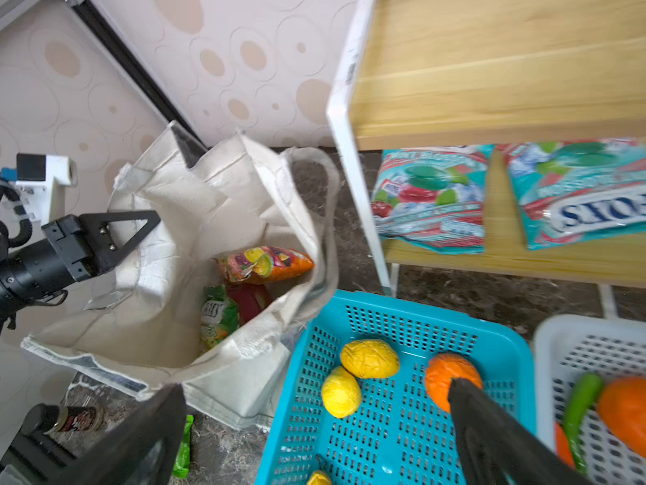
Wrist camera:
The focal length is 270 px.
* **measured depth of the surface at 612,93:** 6 in.
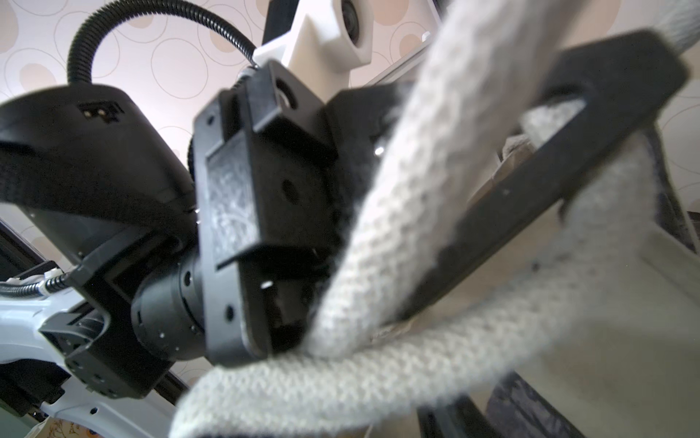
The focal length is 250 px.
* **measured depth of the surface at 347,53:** 4 in.
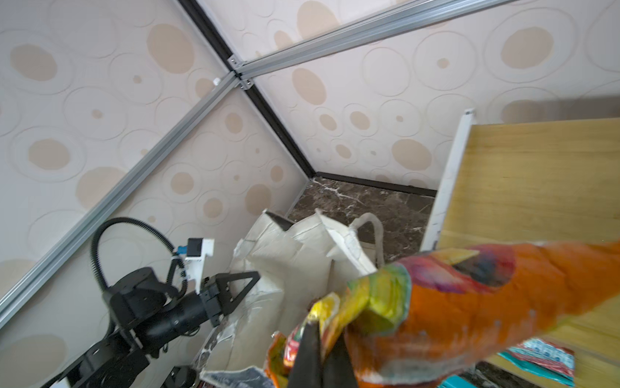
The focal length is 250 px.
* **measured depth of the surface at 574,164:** 8 in.
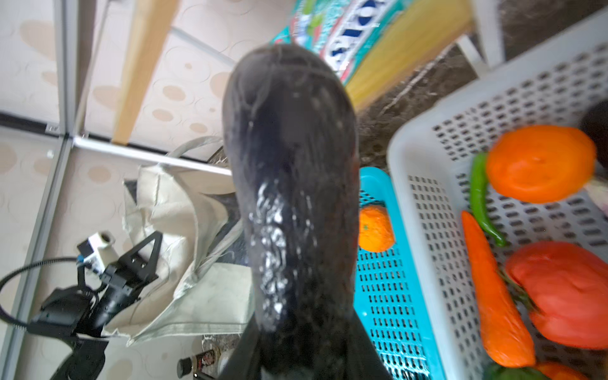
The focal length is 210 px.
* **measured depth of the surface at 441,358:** 7 in.
